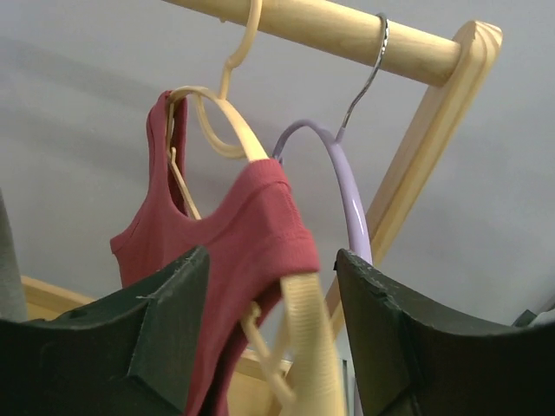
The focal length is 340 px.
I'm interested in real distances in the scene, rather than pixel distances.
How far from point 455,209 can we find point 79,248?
63.9 centimetres

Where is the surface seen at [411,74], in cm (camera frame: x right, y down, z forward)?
(8.5, -8.8, 21.6)

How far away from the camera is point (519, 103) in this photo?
41.6 cm

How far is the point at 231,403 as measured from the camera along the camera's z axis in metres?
0.545

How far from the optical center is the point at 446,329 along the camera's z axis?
62 millimetres

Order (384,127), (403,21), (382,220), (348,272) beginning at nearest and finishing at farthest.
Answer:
(348,272) → (382,220) → (403,21) → (384,127)

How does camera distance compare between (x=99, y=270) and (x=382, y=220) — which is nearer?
(x=382, y=220)

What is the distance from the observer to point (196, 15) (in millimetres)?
405

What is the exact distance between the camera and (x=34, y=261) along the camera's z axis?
0.638 metres

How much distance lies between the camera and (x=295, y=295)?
0.436ft

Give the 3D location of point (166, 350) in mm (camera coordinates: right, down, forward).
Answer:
(-31, 38, 91)

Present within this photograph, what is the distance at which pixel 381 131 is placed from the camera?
45.1cm

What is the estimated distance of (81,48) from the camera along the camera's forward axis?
1.437 feet

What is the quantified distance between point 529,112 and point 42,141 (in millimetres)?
686

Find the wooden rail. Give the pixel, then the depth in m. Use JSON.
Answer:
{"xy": [347, 29], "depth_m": 0.205}

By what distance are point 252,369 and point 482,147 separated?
496 millimetres

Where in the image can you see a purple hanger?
[349, 195]

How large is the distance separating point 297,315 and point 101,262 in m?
0.597

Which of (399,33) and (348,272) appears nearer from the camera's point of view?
(348,272)
